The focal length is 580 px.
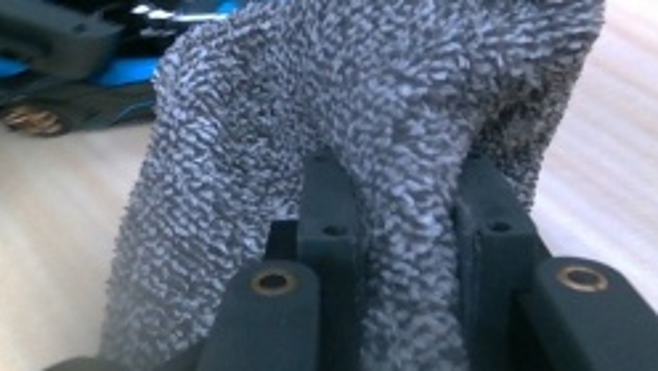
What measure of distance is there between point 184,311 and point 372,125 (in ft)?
0.128

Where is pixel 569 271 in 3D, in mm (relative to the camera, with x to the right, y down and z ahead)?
(28, 10, 66)

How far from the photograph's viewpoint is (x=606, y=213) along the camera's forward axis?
0.156 m

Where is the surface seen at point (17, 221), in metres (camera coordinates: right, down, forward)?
(-0.105, 0.012, 0.196)

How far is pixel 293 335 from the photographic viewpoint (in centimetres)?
5.6

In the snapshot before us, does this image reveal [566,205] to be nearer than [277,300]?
No

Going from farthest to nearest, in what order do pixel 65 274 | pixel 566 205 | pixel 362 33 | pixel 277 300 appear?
1. pixel 65 274
2. pixel 566 205
3. pixel 362 33
4. pixel 277 300

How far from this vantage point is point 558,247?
155mm

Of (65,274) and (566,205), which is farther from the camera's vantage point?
(65,274)

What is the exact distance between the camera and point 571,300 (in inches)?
2.42

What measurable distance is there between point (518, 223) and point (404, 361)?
0.072ft

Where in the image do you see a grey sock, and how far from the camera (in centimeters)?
(375,64), 8.0 centimeters

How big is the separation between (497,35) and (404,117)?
1.6 cm

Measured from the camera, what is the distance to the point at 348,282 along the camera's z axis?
0.068 metres

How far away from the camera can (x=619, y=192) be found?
0.518 feet

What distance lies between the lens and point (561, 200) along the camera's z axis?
0.161 metres

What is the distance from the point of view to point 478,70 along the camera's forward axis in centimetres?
7.4

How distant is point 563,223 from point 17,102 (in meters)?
0.174
